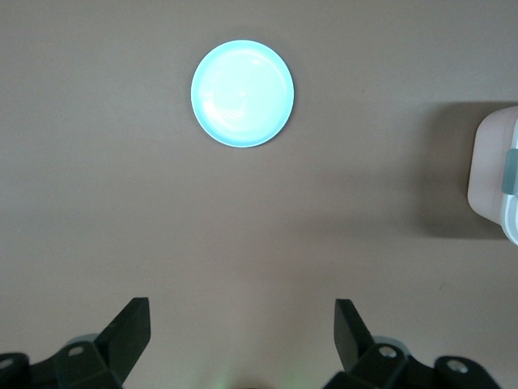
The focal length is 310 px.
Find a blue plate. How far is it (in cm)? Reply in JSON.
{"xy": [241, 89], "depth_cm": 57.2}
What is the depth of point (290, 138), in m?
0.589
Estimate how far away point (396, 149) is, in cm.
58.5
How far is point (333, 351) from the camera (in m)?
0.670
